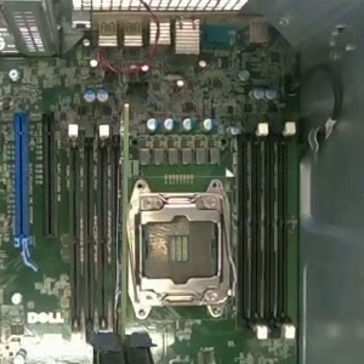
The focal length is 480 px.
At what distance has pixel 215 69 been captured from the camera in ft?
1.209

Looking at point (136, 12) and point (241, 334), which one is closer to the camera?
point (136, 12)

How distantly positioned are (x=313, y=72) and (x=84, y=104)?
0.162 meters

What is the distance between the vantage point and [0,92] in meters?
0.337

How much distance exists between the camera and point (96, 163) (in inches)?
13.70

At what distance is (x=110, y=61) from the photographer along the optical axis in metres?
0.352

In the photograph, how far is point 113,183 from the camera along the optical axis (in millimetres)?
351

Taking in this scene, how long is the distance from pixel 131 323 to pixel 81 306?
1.56 inches

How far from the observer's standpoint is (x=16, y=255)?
1.105 feet

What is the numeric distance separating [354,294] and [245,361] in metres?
0.110

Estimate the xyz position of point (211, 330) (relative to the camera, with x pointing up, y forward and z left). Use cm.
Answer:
(-11.2, 36.5, -2.2)

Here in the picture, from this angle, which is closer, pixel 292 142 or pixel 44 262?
pixel 44 262

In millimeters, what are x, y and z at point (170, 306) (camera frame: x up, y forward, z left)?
(-93, 358, 9)

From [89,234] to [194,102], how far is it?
0.413 ft

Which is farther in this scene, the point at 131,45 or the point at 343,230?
the point at 131,45

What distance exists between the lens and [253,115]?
37.3 cm

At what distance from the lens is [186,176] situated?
363mm

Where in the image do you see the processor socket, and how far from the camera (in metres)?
[180, 246], 0.358 metres
